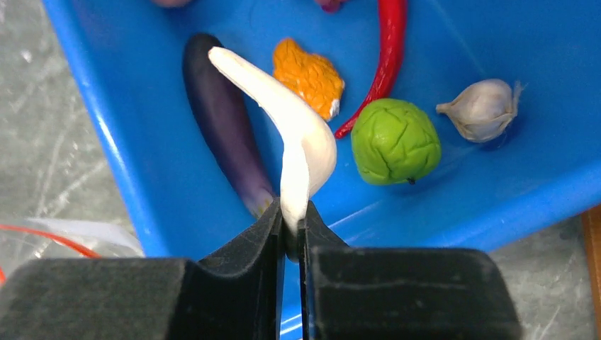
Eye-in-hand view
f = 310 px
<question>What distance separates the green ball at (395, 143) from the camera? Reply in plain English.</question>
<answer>In this image, the depth of the green ball at (395, 143) is roughly 218 mm.</answer>
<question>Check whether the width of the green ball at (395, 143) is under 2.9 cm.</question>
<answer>no</answer>
